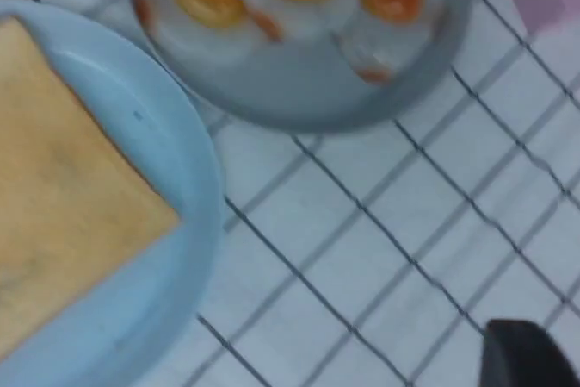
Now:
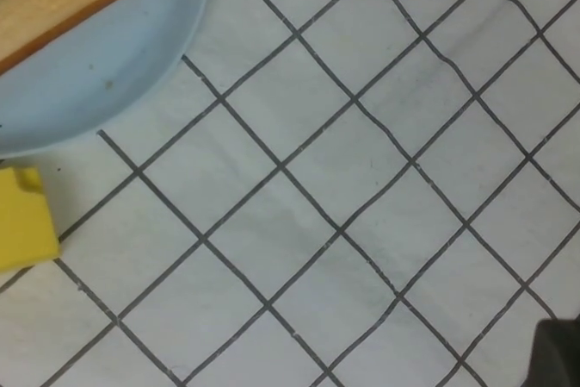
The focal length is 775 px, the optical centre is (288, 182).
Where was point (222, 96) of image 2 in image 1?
[228, 342]
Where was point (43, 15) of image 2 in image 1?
[58, 293]
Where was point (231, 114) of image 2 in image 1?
[237, 358]
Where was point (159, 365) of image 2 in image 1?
out of view
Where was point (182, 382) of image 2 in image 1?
out of view
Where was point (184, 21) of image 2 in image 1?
[194, 282]
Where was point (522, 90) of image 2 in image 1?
[504, 308]
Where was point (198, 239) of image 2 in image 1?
out of view
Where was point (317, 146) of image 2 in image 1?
[320, 386]
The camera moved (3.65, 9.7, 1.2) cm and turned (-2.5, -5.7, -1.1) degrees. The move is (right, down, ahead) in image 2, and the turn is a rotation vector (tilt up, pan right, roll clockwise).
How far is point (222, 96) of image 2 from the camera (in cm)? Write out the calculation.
Same point in image 1: (228, 342)
Lens distortion: small
Corrected for the turn = (228, 342) rotated by (2.5, 5.7, 1.1) degrees = (303, 306)
Shift in y = 306 - 96 = 210 px
Pixels from centre = 306 - 182 = 124 px
Depth = (focal length · move down - pixels from centre · move ahead) / shift = (775 · 9.7 - 124 · 1.2) / 210 = (7517.5 - 148.8) / 210 = 7368.7 / 210 = 35.1 cm
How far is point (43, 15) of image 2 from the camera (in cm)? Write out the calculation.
Same point in image 1: (58, 293)
Lens distortion: small
Corrected for the turn = (58, 293) rotated by (2.5, 5.7, 1.1) degrees = (139, 253)
Shift in y = 253 - 15 = 238 px
Pixels from centre = 253 - 182 = 71 px
Depth = (focal length · move down - pixels from centre · move ahead) / shift = (775 · 9.7 - 71 · 1.2) / 238 = (7517.5 - 85.2) / 238 = 7432.3 / 238 = 31.2 cm
